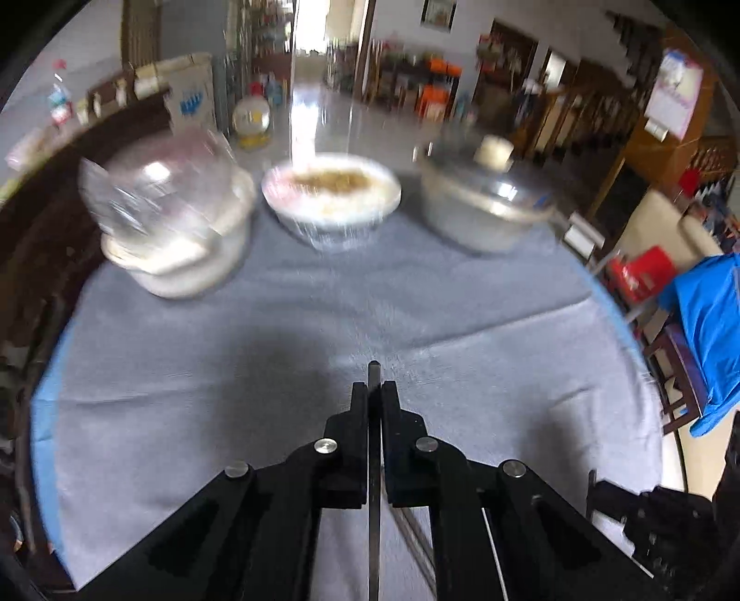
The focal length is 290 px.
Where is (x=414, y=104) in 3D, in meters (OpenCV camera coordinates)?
(0.636, -2.993, 3.126)

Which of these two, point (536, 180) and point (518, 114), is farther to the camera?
point (518, 114)

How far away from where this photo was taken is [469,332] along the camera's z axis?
283 millimetres

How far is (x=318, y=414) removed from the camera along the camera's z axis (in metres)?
0.21

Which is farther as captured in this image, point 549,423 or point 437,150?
point 437,150

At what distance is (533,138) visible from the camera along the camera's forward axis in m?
2.13

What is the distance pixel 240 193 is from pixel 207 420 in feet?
0.70

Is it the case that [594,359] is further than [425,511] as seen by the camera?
Yes

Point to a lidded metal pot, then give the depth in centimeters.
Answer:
(486, 208), 30.7 centimeters

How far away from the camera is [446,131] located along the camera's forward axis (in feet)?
9.08

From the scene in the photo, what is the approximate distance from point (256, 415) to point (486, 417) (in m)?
0.20

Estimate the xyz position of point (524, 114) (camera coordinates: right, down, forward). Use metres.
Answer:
(1.588, -2.077, 2.028)

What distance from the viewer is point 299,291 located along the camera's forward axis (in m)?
0.28

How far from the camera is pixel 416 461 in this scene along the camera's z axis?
7.3cm

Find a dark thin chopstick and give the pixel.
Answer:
(374, 375)

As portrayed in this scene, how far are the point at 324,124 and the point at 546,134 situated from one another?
232.8cm

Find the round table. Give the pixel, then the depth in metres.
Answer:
(184, 351), 0.226 metres

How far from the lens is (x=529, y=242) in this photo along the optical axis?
41.2cm

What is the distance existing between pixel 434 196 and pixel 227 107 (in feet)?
8.49

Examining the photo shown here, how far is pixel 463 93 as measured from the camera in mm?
3203
